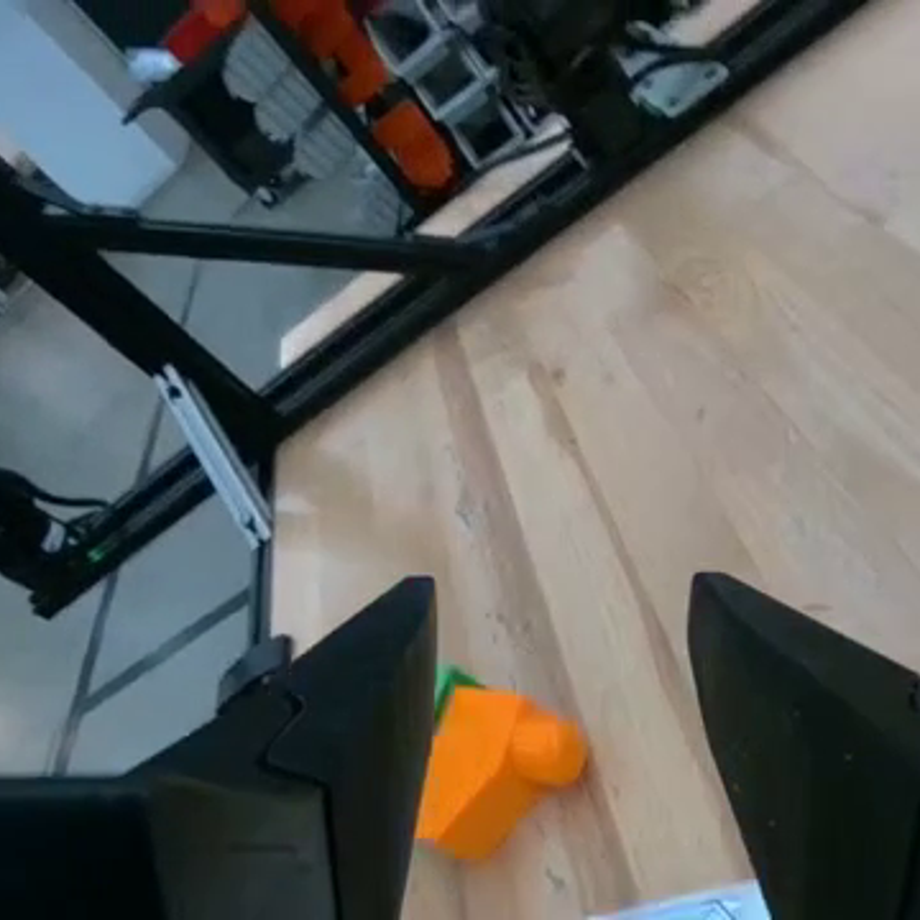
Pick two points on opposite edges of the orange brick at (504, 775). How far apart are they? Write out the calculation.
Real span ≈ 6.2 cm
Edge pixels: (494, 851), (516, 694)
Span in the image = sqrt((516 - 494)^2 + (851 - 694)^2) = 159 px
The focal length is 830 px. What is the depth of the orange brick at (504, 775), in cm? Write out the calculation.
Distance = focal length * real span / span in the image = 830 * 6.2 / 159 = 32.4 cm
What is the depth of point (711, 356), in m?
0.433
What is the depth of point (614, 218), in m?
0.580
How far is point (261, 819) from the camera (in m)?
0.046
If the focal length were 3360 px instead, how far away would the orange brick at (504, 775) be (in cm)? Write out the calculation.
Distance = focal length * real span / span in the image = 3360 * 6.2 / 159 = 131.0 cm
